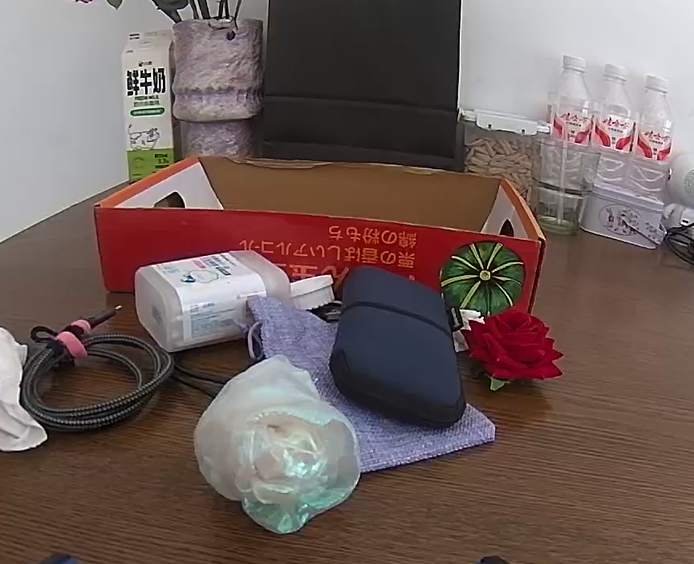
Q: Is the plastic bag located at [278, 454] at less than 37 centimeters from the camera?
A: yes
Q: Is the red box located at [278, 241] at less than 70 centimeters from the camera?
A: yes
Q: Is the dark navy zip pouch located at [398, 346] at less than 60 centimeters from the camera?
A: yes
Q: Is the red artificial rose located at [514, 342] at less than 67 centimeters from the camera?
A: yes
